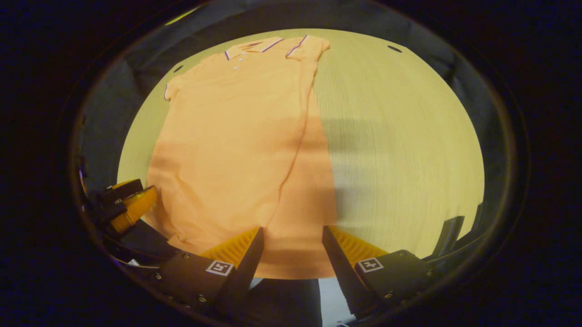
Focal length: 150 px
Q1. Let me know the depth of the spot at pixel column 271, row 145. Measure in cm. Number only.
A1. 18.3

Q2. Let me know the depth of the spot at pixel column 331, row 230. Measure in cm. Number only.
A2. 13.7

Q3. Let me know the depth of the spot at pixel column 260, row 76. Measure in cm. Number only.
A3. 22.0

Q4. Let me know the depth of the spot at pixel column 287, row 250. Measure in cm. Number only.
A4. 15.0

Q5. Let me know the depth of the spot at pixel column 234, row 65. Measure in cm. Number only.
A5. 25.1

